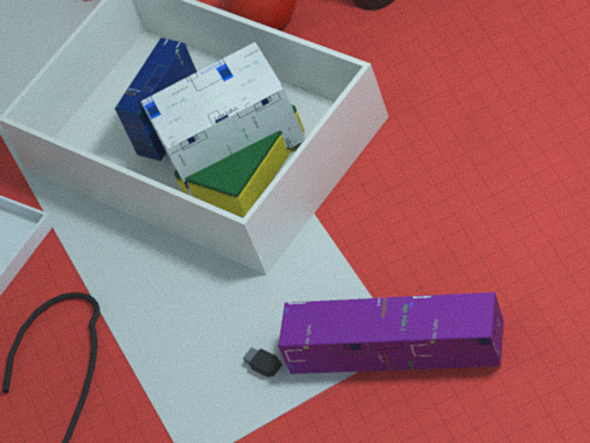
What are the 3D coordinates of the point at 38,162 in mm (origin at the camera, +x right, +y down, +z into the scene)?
(-245, -56, 2013)

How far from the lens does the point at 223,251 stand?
1.907 m

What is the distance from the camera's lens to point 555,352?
1762 millimetres

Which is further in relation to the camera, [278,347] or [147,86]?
[147,86]

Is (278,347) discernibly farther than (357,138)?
No

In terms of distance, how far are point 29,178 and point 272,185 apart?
0.299m

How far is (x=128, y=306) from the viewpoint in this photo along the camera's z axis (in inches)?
75.06

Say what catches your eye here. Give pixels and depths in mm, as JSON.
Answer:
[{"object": "plug", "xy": [263, 362], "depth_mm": 1816}]

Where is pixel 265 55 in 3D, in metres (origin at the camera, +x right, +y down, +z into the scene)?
(-0.029, -0.158, 2.009)

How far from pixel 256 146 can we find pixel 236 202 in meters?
0.058

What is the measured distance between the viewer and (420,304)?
69.69 inches

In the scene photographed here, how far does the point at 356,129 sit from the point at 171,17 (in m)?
0.253

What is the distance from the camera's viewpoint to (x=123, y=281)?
1927 mm

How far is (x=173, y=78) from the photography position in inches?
78.22

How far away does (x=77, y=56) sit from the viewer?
204.4 cm

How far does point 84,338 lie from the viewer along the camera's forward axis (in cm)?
189.9

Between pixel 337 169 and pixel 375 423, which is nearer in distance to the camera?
pixel 375 423

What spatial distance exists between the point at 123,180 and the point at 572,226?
1.340 ft
